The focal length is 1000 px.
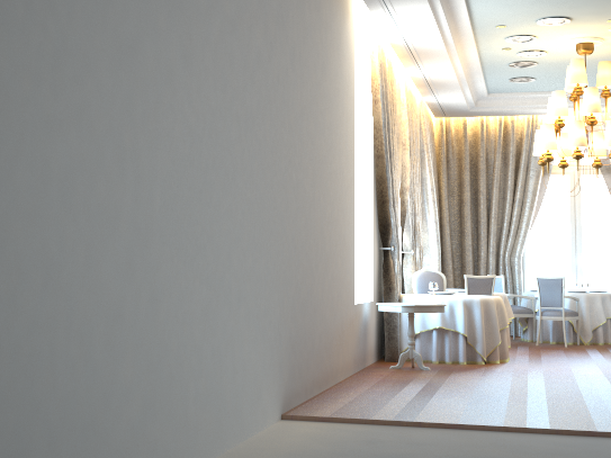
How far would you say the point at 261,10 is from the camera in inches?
292

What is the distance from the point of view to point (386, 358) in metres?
12.9

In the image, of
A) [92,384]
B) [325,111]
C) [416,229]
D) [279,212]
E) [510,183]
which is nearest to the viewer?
[92,384]

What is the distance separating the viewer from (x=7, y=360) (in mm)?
3780

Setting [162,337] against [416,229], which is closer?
[162,337]

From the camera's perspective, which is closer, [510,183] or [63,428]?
[63,428]

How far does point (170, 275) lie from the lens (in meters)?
5.52

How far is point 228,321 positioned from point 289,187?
1.98 m

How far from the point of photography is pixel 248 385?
23.2ft

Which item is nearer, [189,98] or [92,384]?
[92,384]

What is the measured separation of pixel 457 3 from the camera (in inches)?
459

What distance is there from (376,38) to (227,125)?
20.8 feet

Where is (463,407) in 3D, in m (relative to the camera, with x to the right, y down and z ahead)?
(1.32, 1.50, 8.65)

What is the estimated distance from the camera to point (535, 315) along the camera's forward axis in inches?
674

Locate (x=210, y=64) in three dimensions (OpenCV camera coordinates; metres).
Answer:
(-0.59, -1.03, 6.21)

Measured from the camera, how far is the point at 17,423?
12.7ft

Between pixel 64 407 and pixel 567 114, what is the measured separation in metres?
10.5

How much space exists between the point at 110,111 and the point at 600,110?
9.80 metres

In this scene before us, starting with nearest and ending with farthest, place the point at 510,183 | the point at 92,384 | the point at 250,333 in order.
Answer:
the point at 92,384 → the point at 250,333 → the point at 510,183

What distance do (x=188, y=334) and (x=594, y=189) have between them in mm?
20781

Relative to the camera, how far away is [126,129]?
4888 mm

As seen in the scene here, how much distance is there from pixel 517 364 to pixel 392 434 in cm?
590

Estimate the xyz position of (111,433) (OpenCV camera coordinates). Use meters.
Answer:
(-0.92, 0.97, 4.76)
